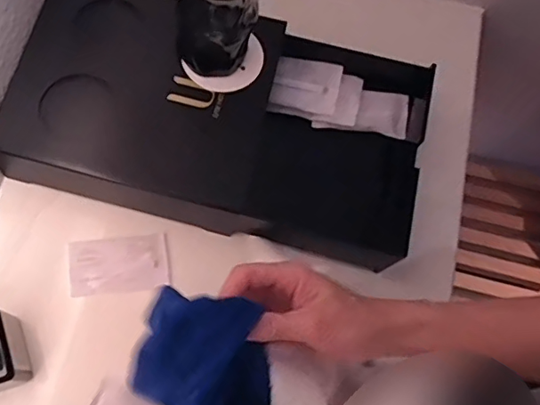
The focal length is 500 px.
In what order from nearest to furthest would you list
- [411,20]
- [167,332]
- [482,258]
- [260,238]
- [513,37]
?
[167,332], [260,238], [411,20], [513,37], [482,258]

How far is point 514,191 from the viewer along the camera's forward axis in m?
1.039

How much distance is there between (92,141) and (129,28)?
0.437ft

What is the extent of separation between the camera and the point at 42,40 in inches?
19.41

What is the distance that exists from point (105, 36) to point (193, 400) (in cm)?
37.7

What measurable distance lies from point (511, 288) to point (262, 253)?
592mm

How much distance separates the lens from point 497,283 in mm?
936

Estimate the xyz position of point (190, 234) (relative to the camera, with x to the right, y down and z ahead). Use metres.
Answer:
(-0.088, 0.035, 0.523)

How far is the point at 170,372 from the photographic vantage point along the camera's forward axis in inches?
12.75

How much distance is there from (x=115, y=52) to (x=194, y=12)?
106 mm

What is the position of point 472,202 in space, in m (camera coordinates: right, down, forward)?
(0.341, 0.006, 0.973)

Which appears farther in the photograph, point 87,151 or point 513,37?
point 513,37

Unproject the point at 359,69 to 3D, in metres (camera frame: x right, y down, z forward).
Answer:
(0.091, -0.145, 0.597)

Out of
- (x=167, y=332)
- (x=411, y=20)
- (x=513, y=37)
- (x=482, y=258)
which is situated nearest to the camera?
(x=167, y=332)

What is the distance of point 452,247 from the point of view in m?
0.561

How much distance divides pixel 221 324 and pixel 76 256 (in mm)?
246

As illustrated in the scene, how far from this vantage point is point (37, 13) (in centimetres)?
50.4

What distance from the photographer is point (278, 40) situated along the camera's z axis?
56.5 centimetres

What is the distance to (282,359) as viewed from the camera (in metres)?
0.391

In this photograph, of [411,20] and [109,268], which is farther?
[411,20]

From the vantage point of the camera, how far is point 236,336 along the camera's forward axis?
33.4 cm

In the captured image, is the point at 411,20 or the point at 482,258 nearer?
the point at 411,20

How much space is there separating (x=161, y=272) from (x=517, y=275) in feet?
2.247
